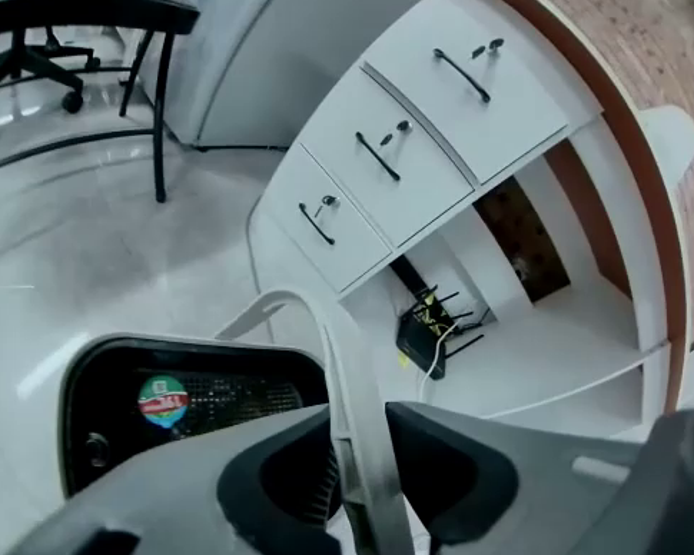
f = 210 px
- i need the depth for the point at column 329, row 269
(Unit: cm) Digits only.
= 51.4
- I want to know how far the black box @ column 428, row 332 is from the point at column 447, row 209. (Unit: cm) Digits only.
= 60.7
- How much distance lies between the point at column 508, row 246 and the point at column 233, row 136, point to point, in cm? Digits only.
= 110.9
- If I'm looking through this camera, how far away is the black box @ column 428, row 332, in cm? Digits only.
= 81.9
- How far does the camera sit from the point at column 233, row 136, in cm? Digits only.
= 62.1
- distance camera the point at column 511, row 225
(Unit: cm) Digits only.
= 73.0
- distance camera the point at column 474, row 381
(Unit: cm) Digits only.
= 61.6
